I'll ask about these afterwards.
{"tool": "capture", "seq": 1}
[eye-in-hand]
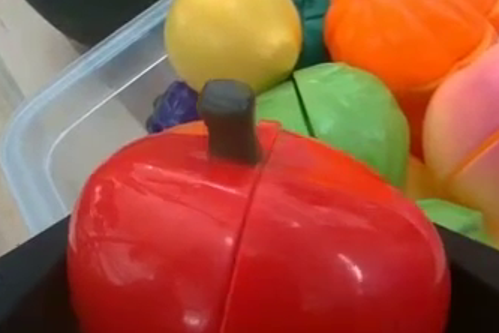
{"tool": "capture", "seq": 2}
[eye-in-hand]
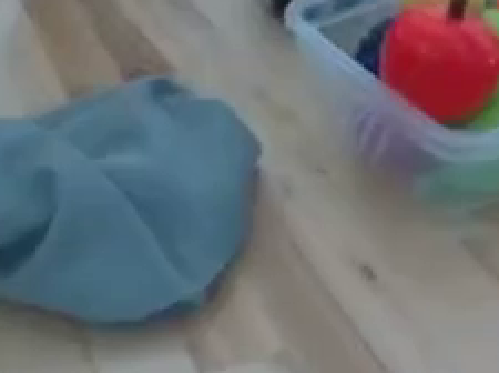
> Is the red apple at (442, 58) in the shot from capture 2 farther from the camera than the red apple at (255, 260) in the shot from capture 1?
Yes.
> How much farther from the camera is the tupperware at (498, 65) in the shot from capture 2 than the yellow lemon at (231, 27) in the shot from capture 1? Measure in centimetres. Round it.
19 cm.
